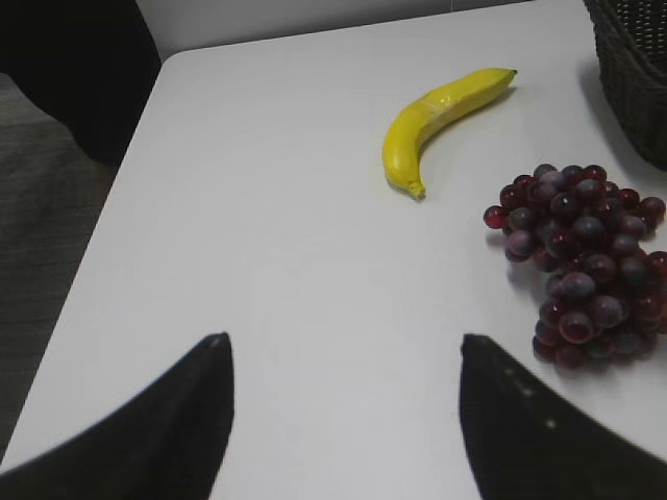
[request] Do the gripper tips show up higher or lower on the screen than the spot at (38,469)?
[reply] higher
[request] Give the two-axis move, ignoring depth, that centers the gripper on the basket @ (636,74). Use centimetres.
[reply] 21.0 right, 5.1 up
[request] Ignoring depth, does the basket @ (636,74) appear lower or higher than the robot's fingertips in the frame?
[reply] higher
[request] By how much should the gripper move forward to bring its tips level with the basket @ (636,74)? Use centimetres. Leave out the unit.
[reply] 28.6
